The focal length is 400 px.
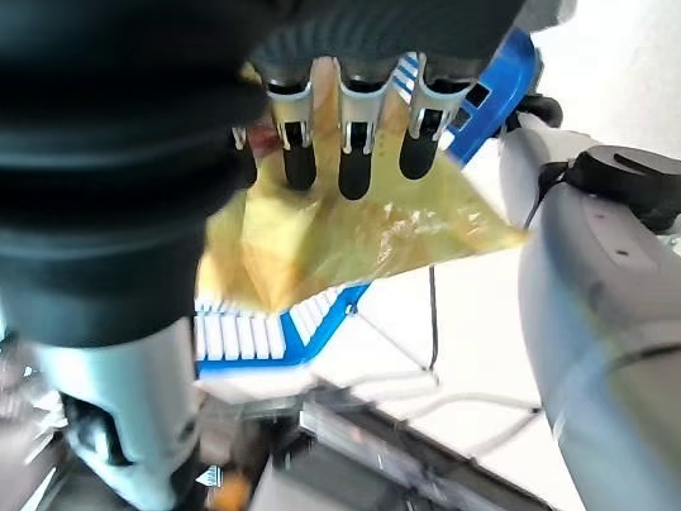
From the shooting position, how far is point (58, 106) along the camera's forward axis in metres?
0.061

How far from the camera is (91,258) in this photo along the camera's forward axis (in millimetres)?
84

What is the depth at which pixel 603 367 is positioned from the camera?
18.2cm

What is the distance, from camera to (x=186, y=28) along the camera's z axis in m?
0.062

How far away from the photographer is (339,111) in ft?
0.468

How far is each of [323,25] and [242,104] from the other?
0.020m

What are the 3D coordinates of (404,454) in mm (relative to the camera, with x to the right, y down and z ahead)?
(167, 525, 1049)

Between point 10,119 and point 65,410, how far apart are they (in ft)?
0.335

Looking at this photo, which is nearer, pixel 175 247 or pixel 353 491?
pixel 175 247

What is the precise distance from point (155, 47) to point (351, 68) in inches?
2.32

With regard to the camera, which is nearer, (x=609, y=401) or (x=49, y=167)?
(x=49, y=167)

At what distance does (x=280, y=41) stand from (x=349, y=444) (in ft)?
3.557

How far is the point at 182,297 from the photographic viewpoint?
0.367 feet

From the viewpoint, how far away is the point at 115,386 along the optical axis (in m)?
0.113

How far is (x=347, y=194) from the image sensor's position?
192 millimetres

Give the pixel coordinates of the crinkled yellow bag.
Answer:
(341, 235)

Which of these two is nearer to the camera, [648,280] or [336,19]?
[336,19]

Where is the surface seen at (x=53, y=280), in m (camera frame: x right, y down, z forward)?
(-0.066, 0.006, 0.086)
